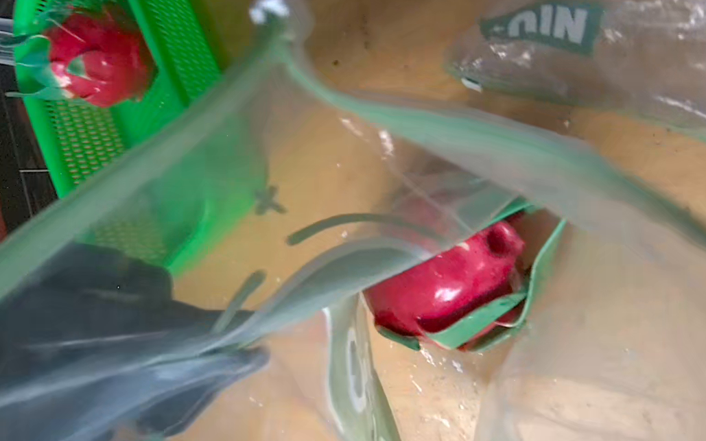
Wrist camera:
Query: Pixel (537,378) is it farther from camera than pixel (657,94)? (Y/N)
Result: Y
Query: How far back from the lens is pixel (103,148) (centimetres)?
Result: 59.0 centimeters
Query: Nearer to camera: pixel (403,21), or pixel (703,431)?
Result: Pixel (703,431)
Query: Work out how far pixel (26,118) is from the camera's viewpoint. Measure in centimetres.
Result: 80.6 centimeters
